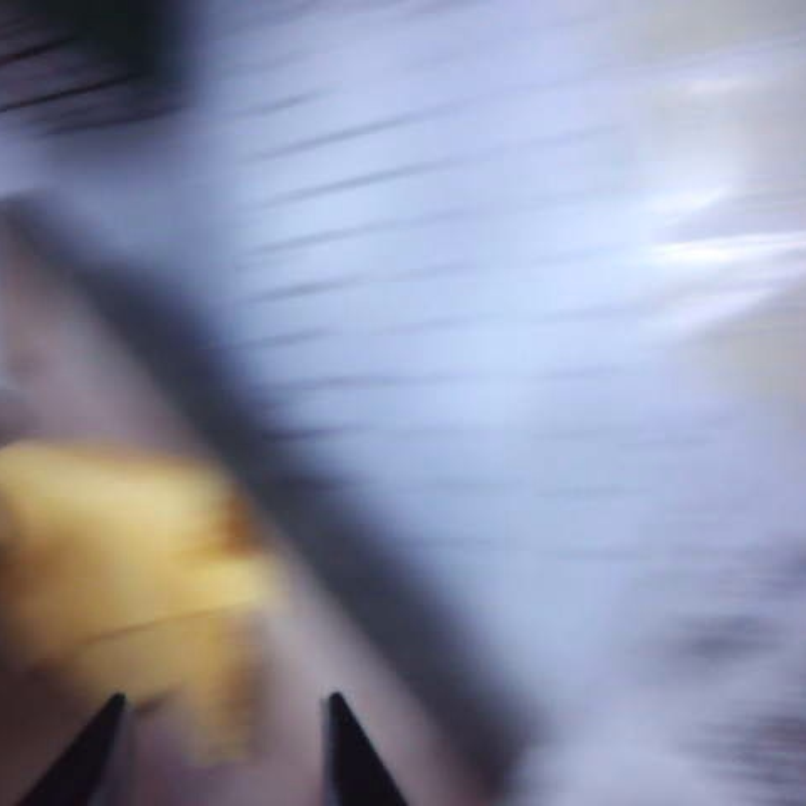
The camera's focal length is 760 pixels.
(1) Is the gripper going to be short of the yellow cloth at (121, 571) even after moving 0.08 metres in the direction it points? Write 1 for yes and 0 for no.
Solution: 0
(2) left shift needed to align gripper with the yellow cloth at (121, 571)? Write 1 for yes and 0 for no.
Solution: 1
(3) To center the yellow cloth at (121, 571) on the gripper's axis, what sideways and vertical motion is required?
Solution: 0.031 metres to the left / 0.037 metres down
